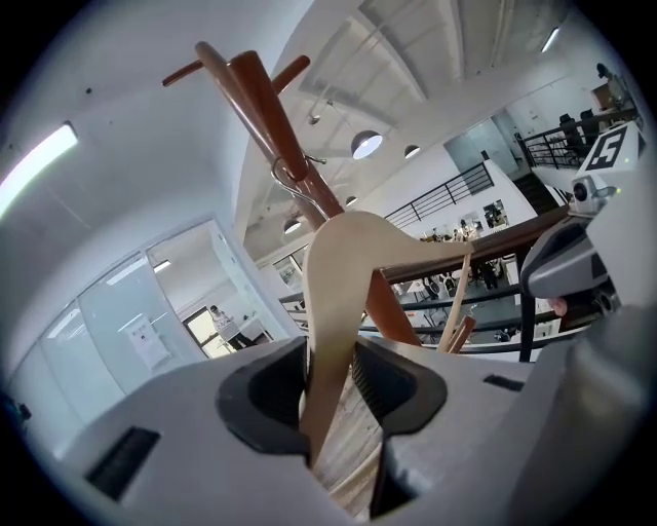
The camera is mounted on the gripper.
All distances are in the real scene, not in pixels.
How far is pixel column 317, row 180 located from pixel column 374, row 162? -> Straight line: 271.4 in.
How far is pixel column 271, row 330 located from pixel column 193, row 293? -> Straight line: 111.6 in.
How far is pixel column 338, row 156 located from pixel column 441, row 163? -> Straight line: 151.6 in.
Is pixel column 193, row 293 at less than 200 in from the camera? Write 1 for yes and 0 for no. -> 1
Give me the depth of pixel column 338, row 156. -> Roughly 175.0 in.
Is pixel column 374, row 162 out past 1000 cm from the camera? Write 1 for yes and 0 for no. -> 0
